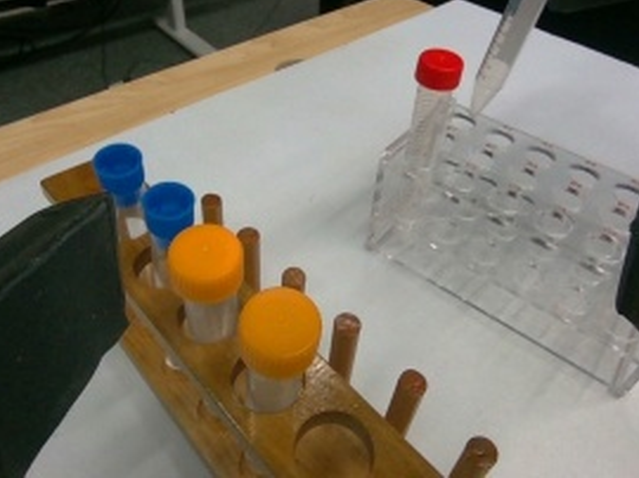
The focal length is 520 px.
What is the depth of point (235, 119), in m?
0.411
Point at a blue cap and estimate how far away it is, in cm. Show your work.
Pixel: (169, 199)
Endpoints: (149, 226), (189, 189)
Size in the image = sqrt((189 - 149)^2 + (226 - 189)^2) = 54 px
Real size ≈ 1.7 cm
Depth = focal length * real size / size in the image = 520 * 1.7 / 54 = 16.4 cm
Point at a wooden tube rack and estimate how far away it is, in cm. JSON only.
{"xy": [330, 436], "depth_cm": 15.2}
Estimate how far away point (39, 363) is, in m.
0.067
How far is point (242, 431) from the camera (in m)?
0.146
